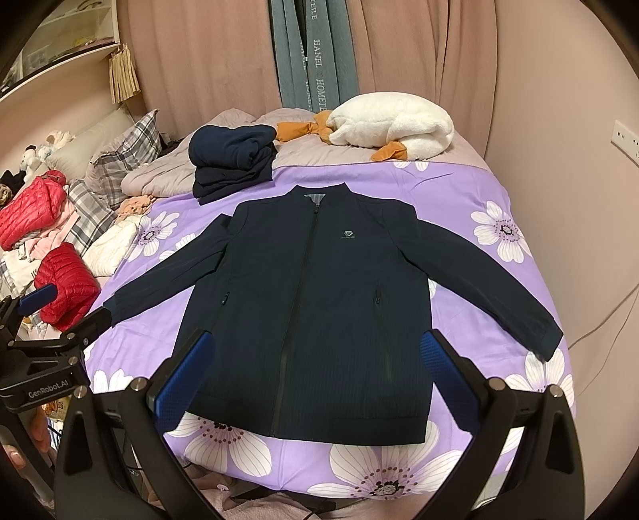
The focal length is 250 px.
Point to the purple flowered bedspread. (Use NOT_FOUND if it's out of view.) (495, 256)
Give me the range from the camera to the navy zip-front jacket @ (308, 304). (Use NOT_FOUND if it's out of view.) 46.8 centimeters
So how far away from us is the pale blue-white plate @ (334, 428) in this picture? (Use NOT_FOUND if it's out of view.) NOT_FOUND
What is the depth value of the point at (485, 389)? 6.3 centimeters
